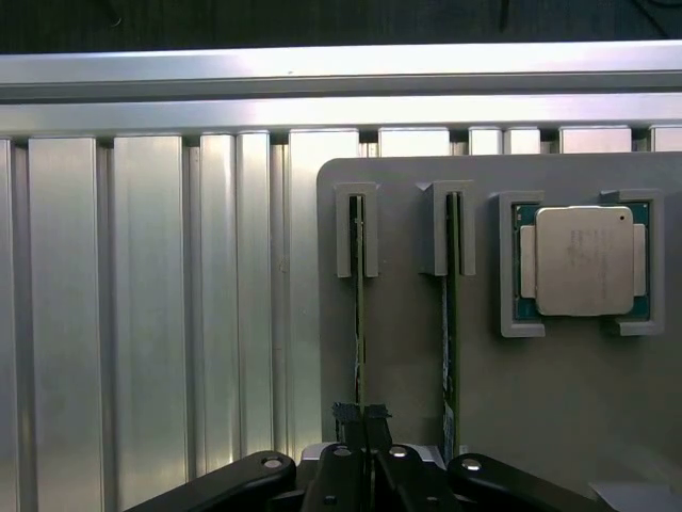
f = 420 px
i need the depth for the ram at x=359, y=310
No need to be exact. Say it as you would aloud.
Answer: Sixteen centimetres
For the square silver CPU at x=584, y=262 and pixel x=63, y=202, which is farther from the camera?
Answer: Pixel x=63, y=202
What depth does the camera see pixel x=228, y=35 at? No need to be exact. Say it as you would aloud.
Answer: One hundred two centimetres
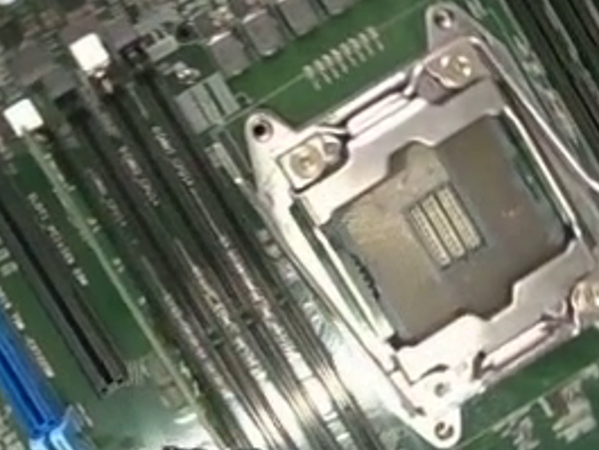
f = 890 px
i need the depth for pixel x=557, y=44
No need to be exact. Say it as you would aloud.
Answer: Twenty-four centimetres
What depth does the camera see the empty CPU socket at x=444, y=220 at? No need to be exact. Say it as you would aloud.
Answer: Twenty-five centimetres
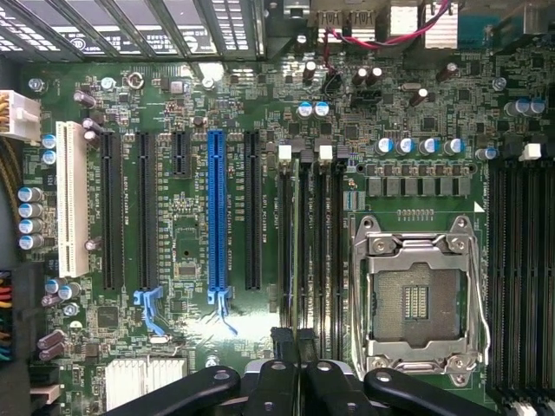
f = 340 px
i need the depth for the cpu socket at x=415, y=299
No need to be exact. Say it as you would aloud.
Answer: Twenty centimetres
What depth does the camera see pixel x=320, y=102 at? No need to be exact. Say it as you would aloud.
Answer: Nineteen centimetres
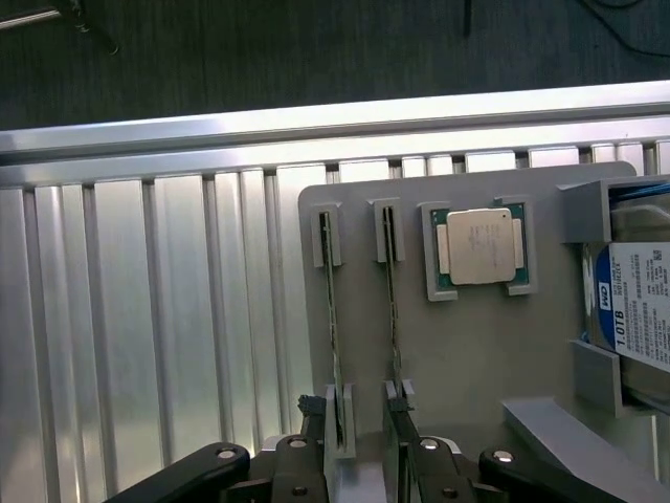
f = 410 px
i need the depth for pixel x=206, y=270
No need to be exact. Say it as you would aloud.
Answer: Twenty-six centimetres
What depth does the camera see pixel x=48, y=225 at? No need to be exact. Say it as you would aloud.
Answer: Twenty-seven centimetres
